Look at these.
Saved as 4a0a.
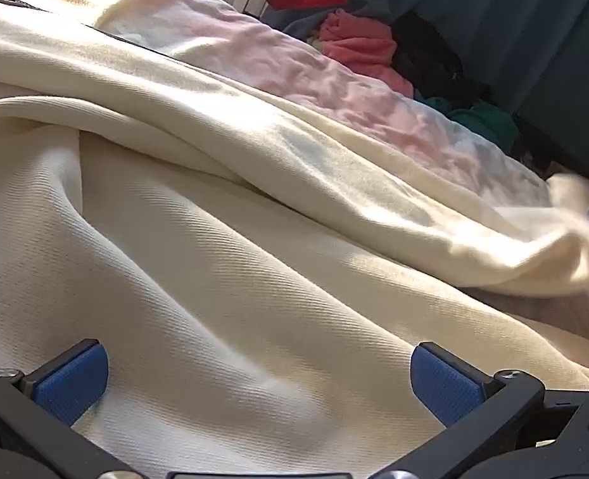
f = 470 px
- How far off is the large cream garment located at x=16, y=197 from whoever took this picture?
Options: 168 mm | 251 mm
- 168 mm
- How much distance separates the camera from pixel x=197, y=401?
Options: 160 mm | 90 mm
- 160 mm
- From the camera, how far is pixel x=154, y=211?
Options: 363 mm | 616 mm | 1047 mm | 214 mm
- 214 mm
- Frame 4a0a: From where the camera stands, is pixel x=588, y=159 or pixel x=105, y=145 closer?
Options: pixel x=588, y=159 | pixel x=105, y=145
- pixel x=105, y=145
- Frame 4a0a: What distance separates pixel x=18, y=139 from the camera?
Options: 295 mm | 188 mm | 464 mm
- 188 mm
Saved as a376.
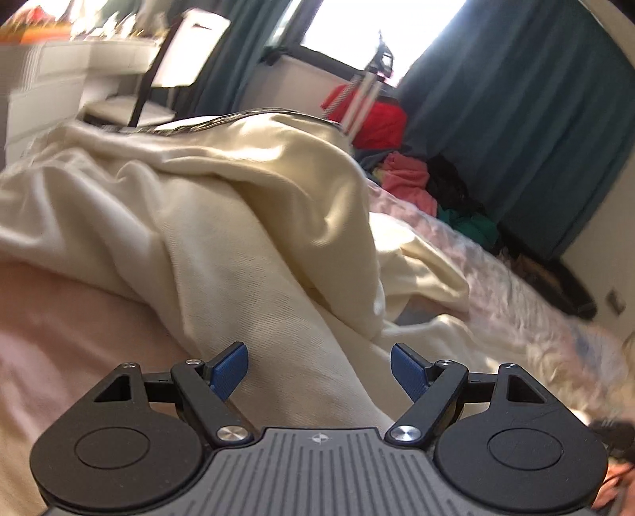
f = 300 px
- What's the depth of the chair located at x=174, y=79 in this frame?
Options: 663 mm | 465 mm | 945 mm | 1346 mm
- 945 mm
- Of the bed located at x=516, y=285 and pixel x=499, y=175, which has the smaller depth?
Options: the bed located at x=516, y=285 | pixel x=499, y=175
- the bed located at x=516, y=285
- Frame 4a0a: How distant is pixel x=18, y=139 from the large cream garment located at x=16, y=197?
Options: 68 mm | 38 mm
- 38 mm
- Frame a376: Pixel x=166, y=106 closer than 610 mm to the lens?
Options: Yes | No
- No
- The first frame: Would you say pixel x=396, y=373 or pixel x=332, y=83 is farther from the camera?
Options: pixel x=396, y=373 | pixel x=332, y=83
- pixel x=332, y=83
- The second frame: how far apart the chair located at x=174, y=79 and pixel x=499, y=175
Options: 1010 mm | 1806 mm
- 1806 mm
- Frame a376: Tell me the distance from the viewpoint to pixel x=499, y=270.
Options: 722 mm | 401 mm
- 722 mm
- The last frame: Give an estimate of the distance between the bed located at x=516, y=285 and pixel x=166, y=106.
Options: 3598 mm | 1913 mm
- 1913 mm
